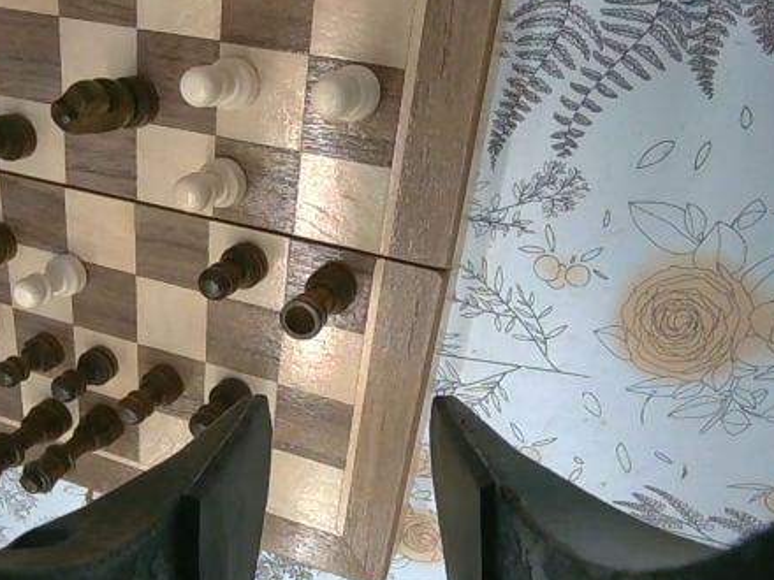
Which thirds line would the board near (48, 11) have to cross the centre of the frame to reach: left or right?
Right.
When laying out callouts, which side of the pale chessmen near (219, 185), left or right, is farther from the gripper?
Left.
